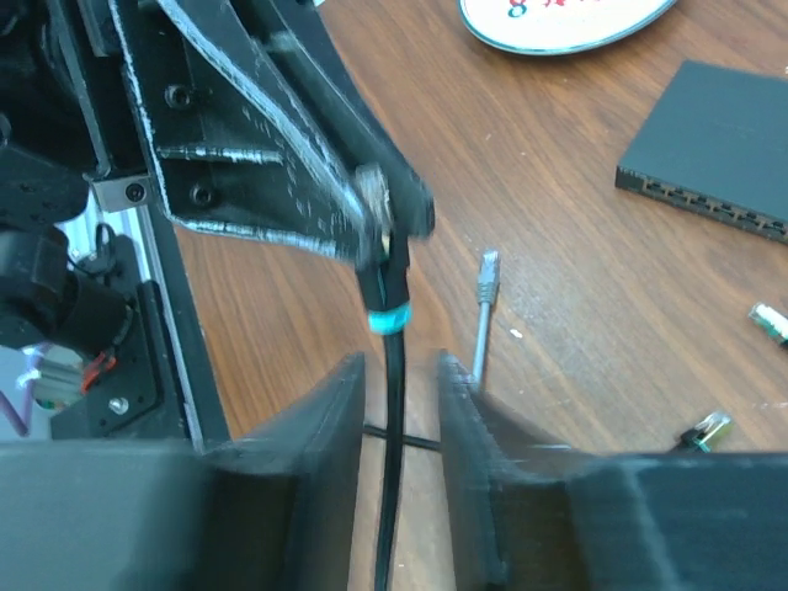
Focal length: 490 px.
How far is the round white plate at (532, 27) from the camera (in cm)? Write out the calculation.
Actual size ≈ 14.1 cm
Edge pixels: (468, 27), (642, 27)
Apparent size = 642 - 468 = 174 px
Distance from the camera = focal length × actual size / apparent size = 490 × 14.1 / 174 = 39.7 cm
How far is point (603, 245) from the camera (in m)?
0.336
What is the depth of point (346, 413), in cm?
9.8
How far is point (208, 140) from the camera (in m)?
0.140
